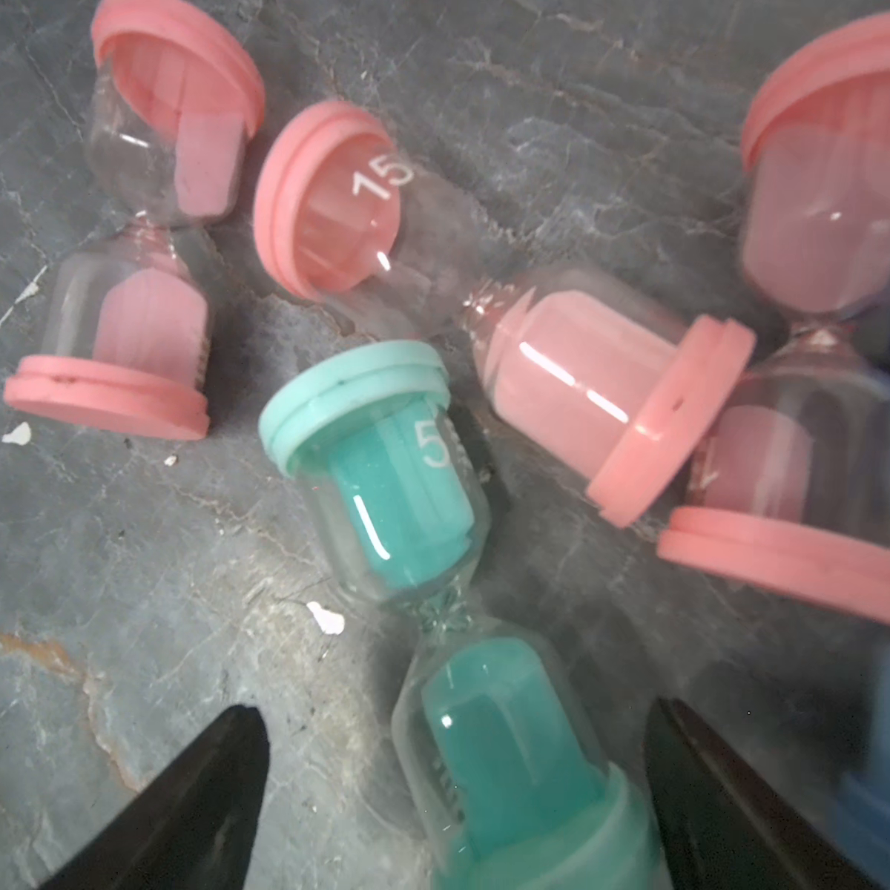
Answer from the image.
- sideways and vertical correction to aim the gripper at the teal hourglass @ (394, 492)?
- Roughly 1.3 cm to the left and 3.5 cm up.
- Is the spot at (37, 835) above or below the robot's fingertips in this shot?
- The spot at (37, 835) appears below the robot's fingertips in the shot.
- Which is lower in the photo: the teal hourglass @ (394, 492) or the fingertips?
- In the photo, the fingertips appear lower than the teal hourglass @ (394, 492).
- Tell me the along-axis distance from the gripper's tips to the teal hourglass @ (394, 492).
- 2.3 cm in the pointing direction.
